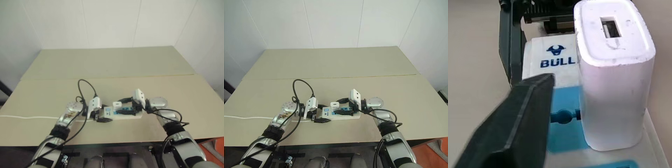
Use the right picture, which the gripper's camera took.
Question: Is the surface at column 598, row 126 or the surface at column 511, row 22 the nearer one?
Answer: the surface at column 598, row 126

Question: Between the surface at column 560, row 18 and the white charger at column 612, row 79, what's closest to the camera?
Answer: the white charger at column 612, row 79

Question: How far away does the surface at column 535, row 18 sit from the point where this was shot? Measure in centimetres.
Answer: 20.0 centimeters

Question: Guess how far the surface at column 515, row 28 is from the lens. Measure in centimetres.
Answer: 17.2 centimeters

Question: what depth is the surface at column 610, row 124 at
Measure in centimetres.
Answer: 10.8 centimeters

Question: Could you estimate how far the surface at column 605, row 147 is from the camera? Measure in centimetres.
Answer: 11.8 centimeters

